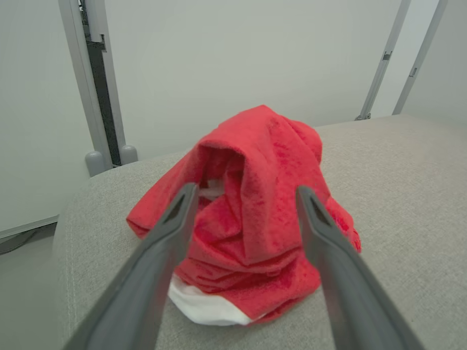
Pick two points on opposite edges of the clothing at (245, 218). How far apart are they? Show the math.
Actual size ≈ 13.4 cm
Edges: (193, 146), (303, 299)
Size in pixels = √((303 - 193)² + (299 - 146)²) = 188 px
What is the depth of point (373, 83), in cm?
108.9
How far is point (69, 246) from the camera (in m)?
0.273
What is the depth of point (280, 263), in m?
0.159
